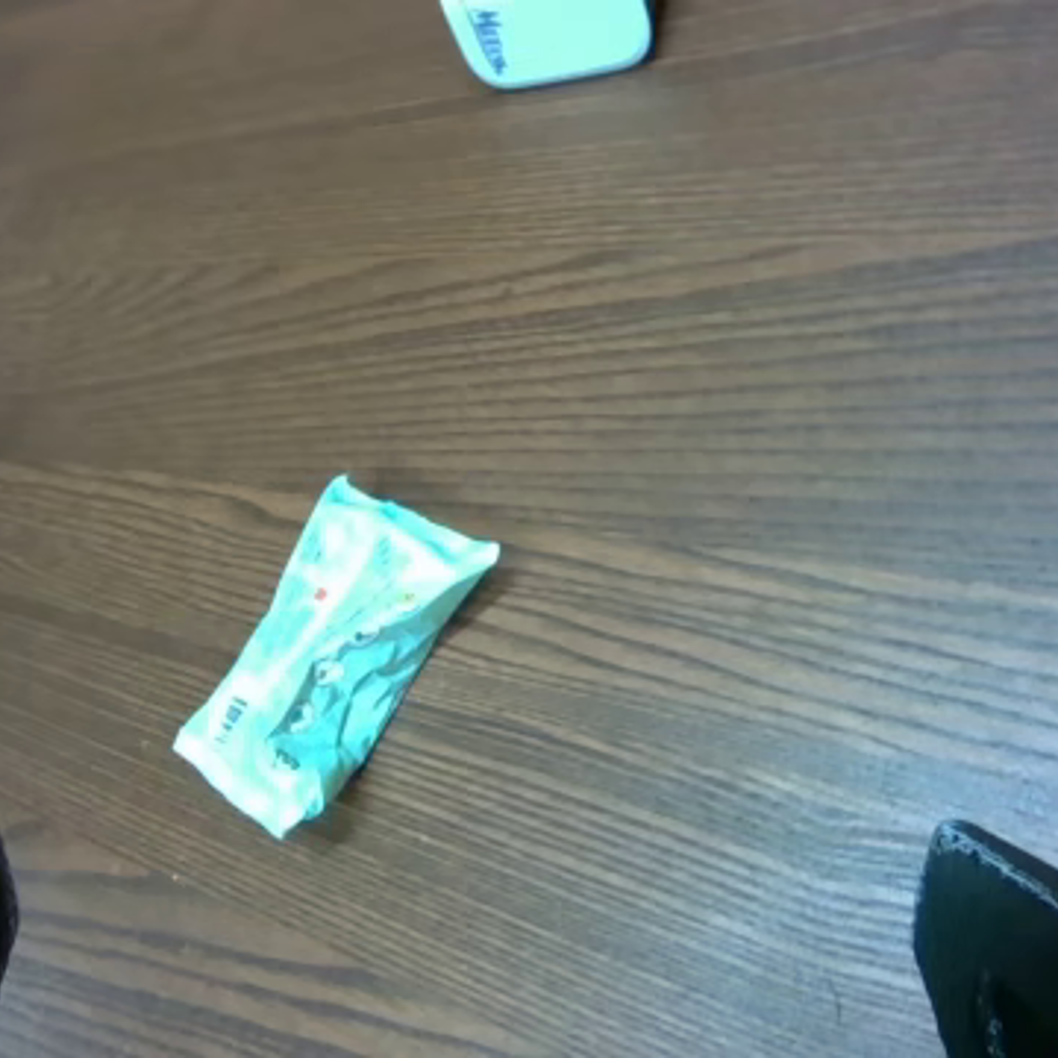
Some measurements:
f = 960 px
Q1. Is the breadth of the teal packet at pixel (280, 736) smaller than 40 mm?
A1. nope

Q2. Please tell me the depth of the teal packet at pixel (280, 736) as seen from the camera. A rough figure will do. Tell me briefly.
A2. Roughly 330 mm.

